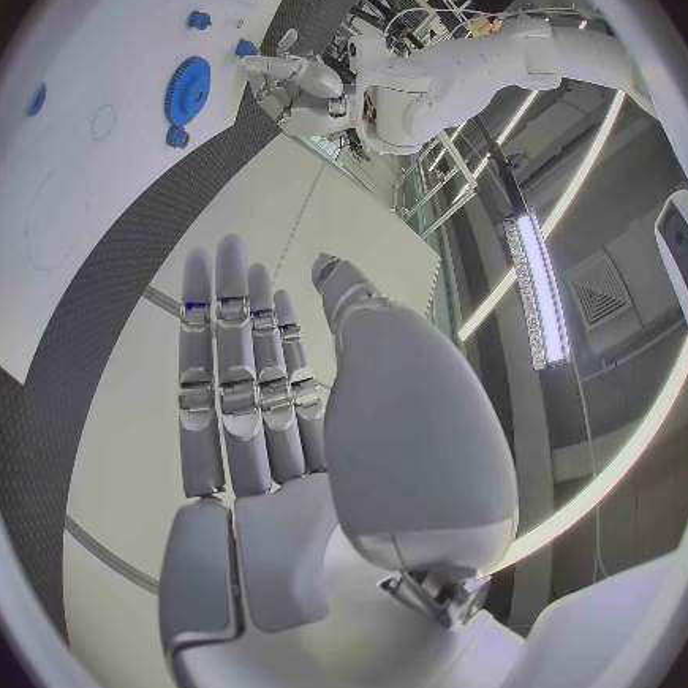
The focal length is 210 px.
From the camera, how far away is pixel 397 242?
1.24 meters

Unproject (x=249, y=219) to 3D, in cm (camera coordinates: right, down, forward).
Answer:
(-51.6, -54.5, 102.7)

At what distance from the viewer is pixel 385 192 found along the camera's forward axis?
269.4 cm

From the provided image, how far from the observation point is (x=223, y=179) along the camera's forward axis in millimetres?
338

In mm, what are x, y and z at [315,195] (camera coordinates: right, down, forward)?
(-162, -679, 1108)

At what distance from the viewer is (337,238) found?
46.16 inches

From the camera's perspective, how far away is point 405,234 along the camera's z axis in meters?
1.24

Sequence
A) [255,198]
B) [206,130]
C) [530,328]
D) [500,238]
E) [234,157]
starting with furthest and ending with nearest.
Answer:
[500,238], [255,198], [530,328], [234,157], [206,130]

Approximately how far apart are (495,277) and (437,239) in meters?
1.00

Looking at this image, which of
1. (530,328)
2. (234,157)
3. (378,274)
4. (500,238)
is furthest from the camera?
(500,238)

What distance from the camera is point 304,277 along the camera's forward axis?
117.0 cm

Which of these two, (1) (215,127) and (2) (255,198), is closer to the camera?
(1) (215,127)

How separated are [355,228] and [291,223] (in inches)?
14.28

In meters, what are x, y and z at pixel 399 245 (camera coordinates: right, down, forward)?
(0.340, -0.483, 1.243)

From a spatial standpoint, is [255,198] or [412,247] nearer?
[255,198]

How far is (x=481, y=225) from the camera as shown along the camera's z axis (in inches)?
93.69

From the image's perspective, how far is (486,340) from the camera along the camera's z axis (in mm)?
2059

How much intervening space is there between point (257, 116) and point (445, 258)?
2833 mm

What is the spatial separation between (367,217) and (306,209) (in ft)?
1.18

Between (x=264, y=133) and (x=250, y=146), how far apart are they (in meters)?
0.07

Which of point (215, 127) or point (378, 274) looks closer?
point (215, 127)

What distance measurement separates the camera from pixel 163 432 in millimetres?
747

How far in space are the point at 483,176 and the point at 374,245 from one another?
2728 mm
